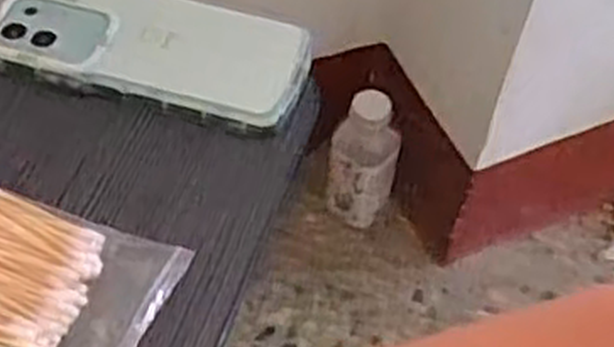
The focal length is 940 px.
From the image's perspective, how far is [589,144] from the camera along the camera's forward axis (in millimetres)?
958

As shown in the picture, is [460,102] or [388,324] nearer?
[460,102]

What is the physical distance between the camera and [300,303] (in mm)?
977

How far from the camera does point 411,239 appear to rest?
39.86 inches

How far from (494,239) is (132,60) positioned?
61.1cm

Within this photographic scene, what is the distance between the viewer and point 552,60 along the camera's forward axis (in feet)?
2.734

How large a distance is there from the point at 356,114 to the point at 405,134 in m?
0.068

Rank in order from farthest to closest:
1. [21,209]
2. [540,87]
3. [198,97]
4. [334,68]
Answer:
[334,68]
[540,87]
[198,97]
[21,209]

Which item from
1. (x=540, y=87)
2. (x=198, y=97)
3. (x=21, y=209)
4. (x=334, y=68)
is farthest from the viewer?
(x=334, y=68)

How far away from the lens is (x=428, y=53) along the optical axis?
860 mm

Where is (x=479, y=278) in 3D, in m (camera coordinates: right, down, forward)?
(0.183, 0.110, 1.005)

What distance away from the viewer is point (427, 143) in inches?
37.25

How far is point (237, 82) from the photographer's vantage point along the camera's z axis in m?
0.493

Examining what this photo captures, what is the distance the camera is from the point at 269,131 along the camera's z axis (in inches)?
18.98

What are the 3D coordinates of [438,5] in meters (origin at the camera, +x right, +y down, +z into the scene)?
(0.118, -0.149, 0.829)

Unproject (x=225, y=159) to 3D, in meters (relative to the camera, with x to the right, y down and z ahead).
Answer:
(-0.041, -0.007, 0.483)

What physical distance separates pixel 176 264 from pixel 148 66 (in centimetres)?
12.5

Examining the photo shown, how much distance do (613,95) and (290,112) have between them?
51.2cm

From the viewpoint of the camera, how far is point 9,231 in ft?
1.402

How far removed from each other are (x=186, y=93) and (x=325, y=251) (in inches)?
21.41

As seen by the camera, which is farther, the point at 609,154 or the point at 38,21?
the point at 609,154

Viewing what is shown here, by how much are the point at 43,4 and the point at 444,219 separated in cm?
57.8
